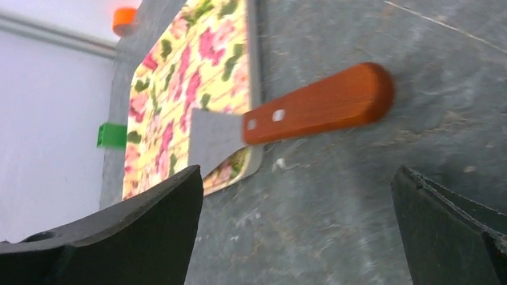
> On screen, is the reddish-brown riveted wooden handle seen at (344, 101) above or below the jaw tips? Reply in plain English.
In the camera image, the reddish-brown riveted wooden handle seen at (344, 101) is above the jaw tips.
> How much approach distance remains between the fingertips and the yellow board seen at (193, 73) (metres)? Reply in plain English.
Ignoring sideways offset, the yellow board seen at (193, 73) is ahead of the fingertips along the tool axis by 0.19 m.
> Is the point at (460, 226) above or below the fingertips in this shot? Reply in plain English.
The point at (460, 226) appears below the fingertips in the shot.
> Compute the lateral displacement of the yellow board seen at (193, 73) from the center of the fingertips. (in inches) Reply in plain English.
Relative to the jaws, the side-to-side position of the yellow board seen at (193, 73) is 4 in to the left.
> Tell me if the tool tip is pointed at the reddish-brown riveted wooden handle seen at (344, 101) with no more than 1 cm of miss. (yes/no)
no
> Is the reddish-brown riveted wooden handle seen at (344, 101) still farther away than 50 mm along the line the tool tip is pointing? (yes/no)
no
